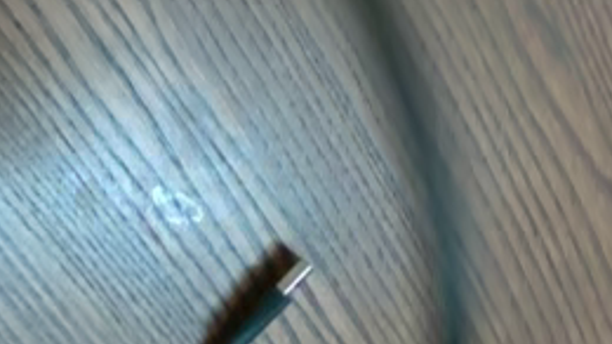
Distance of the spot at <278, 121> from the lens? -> approx. 0.248m
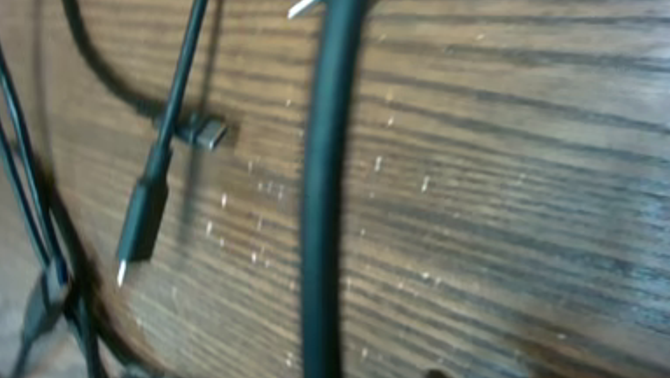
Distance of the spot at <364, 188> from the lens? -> approx. 0.136m
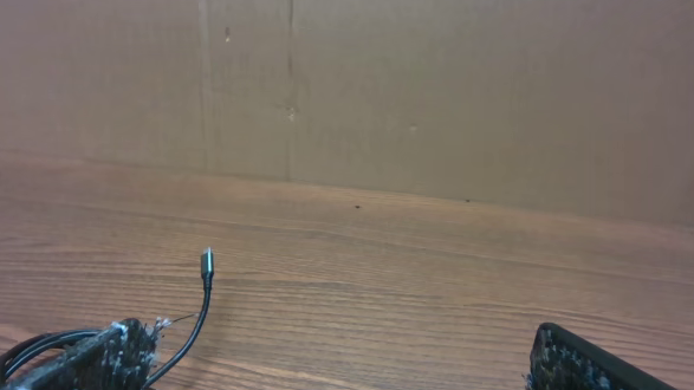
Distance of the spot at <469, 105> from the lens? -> approx. 0.565m
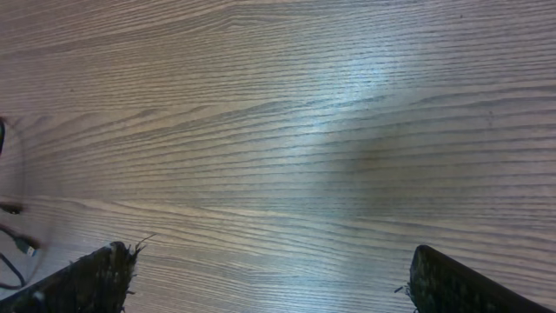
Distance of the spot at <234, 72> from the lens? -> approx. 0.303m
